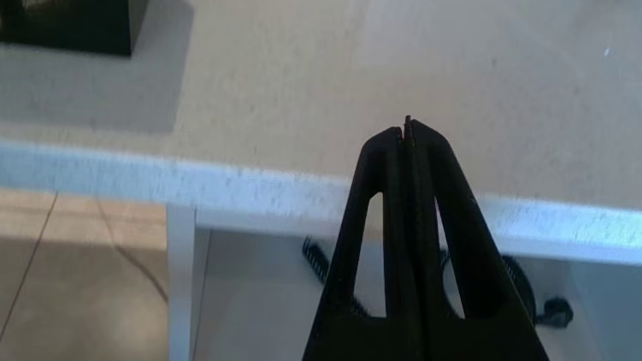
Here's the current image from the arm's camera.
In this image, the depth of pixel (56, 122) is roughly 32 cm.
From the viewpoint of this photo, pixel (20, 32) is 35 cm away.
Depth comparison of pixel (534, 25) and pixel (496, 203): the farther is pixel (534, 25).
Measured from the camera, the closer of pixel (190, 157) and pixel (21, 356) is pixel (190, 157).
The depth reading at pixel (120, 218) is 131 cm.
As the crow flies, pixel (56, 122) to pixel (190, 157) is 8 cm.
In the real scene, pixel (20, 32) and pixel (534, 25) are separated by 42 cm, point to point.
